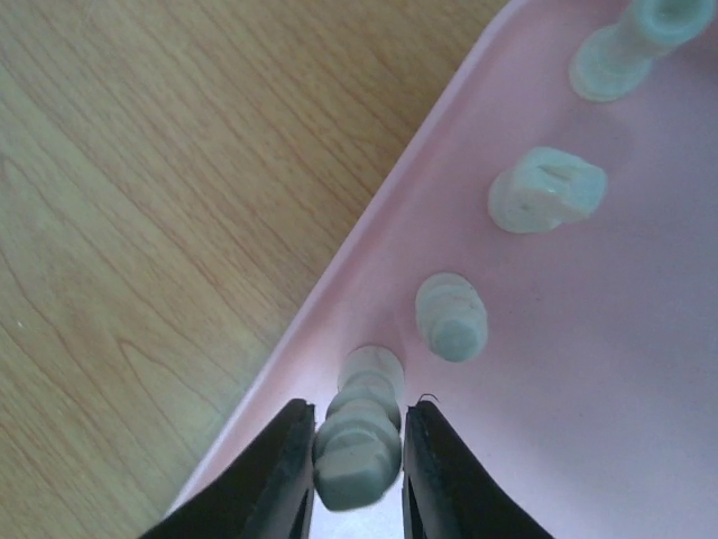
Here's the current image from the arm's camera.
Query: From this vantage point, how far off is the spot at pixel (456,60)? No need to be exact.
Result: 11 centimetres
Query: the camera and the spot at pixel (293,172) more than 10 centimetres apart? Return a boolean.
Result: True
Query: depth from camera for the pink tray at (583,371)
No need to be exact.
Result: 11 centimetres
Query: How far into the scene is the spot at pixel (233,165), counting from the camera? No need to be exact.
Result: 13 centimetres
